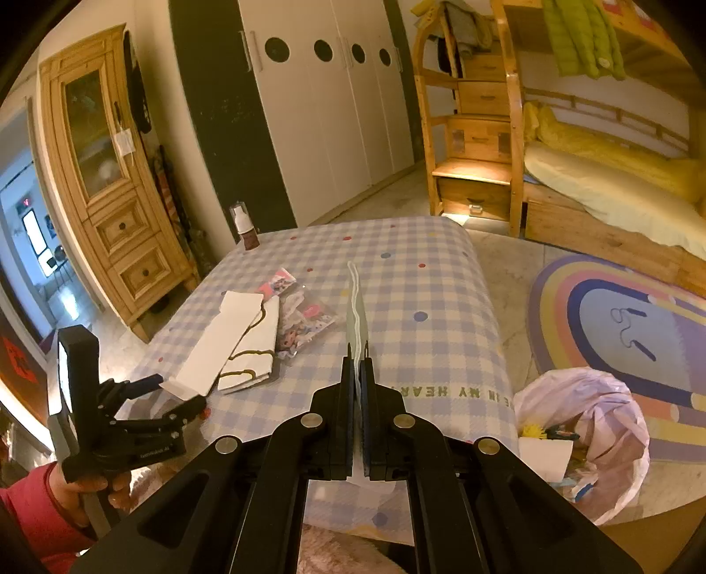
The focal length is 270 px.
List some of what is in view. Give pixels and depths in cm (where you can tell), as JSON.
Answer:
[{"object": "rainbow rug", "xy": [618, 327]}, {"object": "thin pale-green plastic packet", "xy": [358, 309]}, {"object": "box", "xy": [221, 340], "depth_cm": 30.0}, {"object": "pink trash bag", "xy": [591, 442]}]

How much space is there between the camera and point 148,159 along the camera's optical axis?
100.4 cm

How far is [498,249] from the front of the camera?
108.3 cm

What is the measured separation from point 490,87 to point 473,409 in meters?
1.95

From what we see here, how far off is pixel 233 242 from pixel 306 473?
4.257 feet

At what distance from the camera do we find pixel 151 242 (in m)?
0.95

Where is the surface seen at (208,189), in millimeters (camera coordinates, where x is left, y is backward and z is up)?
(657, -1012, 496)

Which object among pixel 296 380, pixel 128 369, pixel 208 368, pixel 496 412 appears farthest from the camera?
pixel 128 369

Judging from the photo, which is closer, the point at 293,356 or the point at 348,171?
the point at 293,356

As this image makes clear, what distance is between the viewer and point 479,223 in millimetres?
1294

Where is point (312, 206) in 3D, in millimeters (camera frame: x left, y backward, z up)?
(254, -1484, 537)

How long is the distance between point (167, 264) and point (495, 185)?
164.1 centimetres

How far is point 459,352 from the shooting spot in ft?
0.76

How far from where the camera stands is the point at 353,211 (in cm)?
170.7

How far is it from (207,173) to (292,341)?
1.06 metres

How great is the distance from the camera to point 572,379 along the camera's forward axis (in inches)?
12.53

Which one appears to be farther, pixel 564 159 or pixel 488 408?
pixel 564 159

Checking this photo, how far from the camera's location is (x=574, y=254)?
94.6 centimetres
